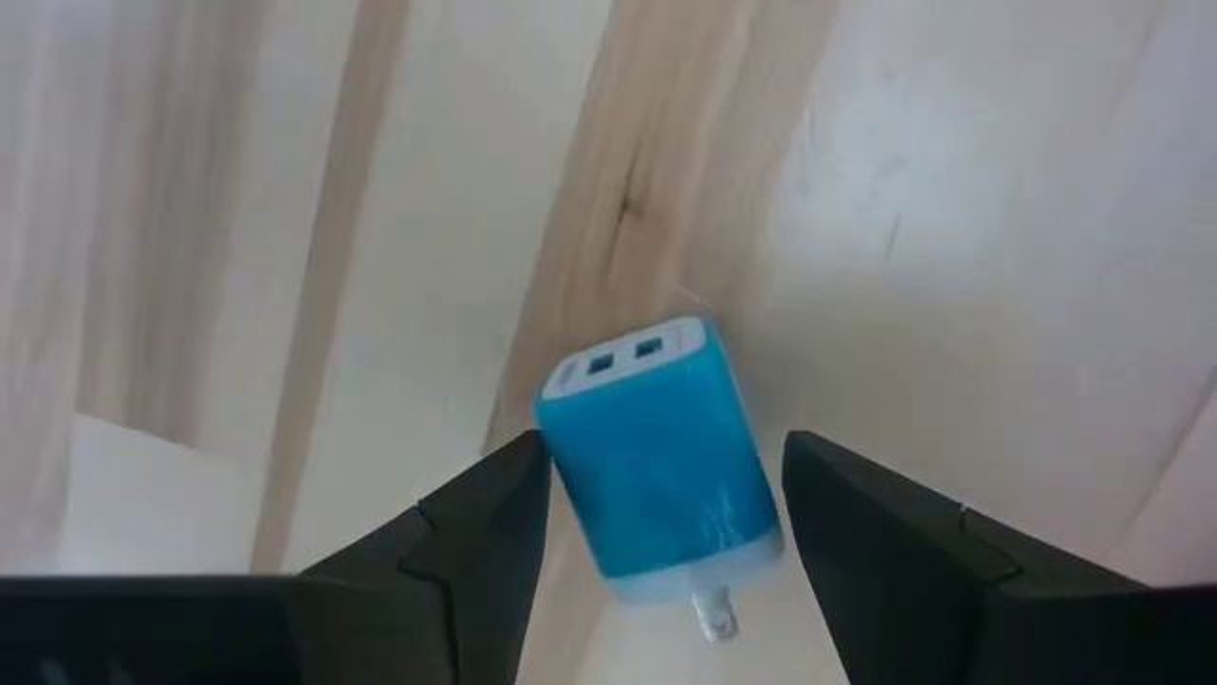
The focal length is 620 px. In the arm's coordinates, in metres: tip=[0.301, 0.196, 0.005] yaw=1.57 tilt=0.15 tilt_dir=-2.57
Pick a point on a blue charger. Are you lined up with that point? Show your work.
Blue charger: pixel (639, 410)
Going straight down, the gripper lands at: (670, 451)
Gap right in the picture ≈ -0.005 m
Gap up in the picture ≈ 0.012 m
Picture right, in the arm's axes = (cos(yaw), sin(yaw)) = (cos(1.57), sin(1.57)) = (0.001, 1.000)
Picture up, in the arm's axes = (-sin(yaw), cos(yaw)) = (-1.000, 0.001)
Move = gap right * picture right + gap up * picture up = -0.005 * (0.001, 1.000) + 0.012 * (-1.000, 0.001) = (-0.012, -0.005) m
New position = tip + move = (0.301, 0.196) + (-0.012, -0.005) = (0.289, 0.191) m
Distance to move = sqrt((-0.012)^2 + (-0.005)^2) = 0.013 m
Lined up (within 0.02 m)? 0.013 < 0.02, so yes
